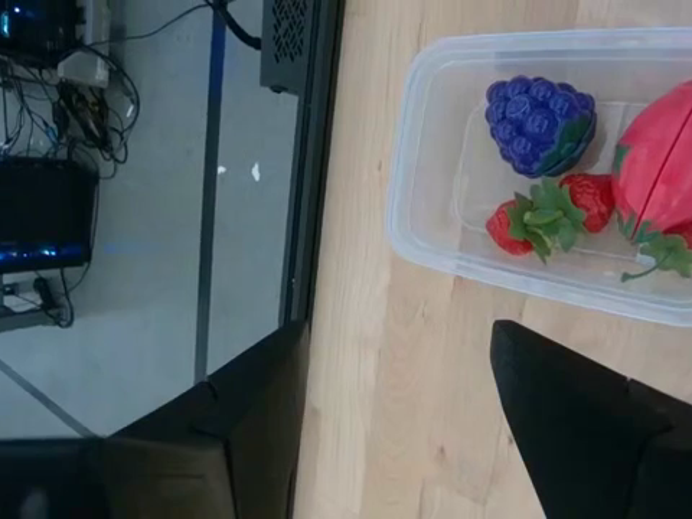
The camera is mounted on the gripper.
what's the in-plane offset to the large red fruit from the tool tip's line
(Unit: centimetres) Just the number. Positive means left and down.
[-12.4, -3.3]
Is the blue-purple berry leftward or rightward of the gripper?
right
How should I move, left or right, to get my gripper in line with the container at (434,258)?
right
Distance the end effector must still advance to draw level with the blue-purple berry? (Unit: centimetres) Just the number.
13.7
How far in the gripper's pointing direction does the container lie beyond the fingertips? (Unit: centimetres) Just the number.
14.7
Is the large red fruit still farther away than 4 centimetres along the line the tool tip is pointing?
yes
